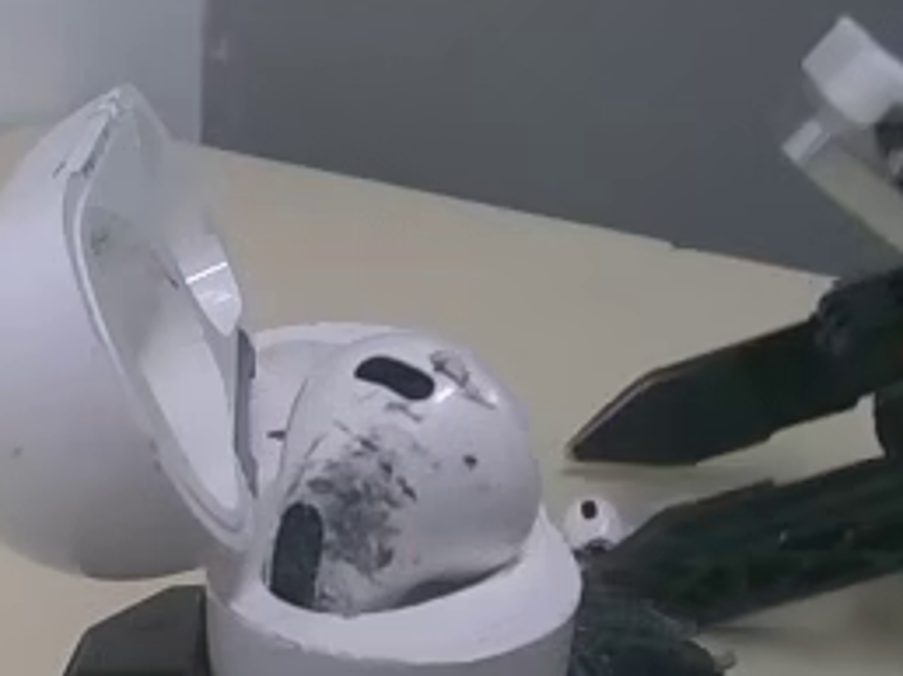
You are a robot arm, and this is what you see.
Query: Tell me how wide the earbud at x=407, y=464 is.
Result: 1.4cm
